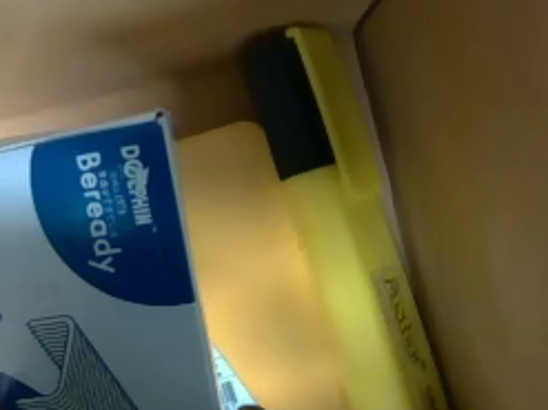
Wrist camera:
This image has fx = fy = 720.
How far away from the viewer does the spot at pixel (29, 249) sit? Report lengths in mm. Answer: about 76mm
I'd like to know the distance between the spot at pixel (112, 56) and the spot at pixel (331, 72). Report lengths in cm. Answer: about 5.1cm
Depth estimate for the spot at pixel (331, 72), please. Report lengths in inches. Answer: about 6.8in
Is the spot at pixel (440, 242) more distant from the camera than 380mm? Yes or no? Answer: no
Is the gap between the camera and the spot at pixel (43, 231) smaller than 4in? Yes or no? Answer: yes
